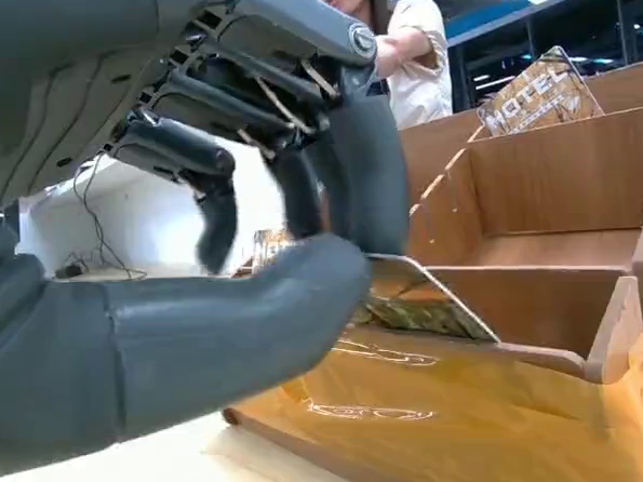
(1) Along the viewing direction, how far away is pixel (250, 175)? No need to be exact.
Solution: 57 centimeters.
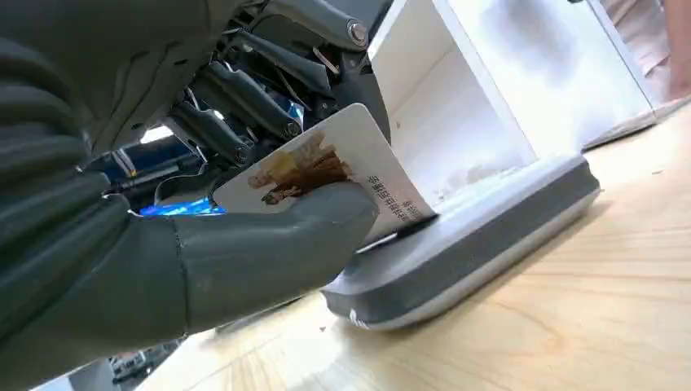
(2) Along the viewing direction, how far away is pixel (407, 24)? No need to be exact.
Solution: 42 centimeters.
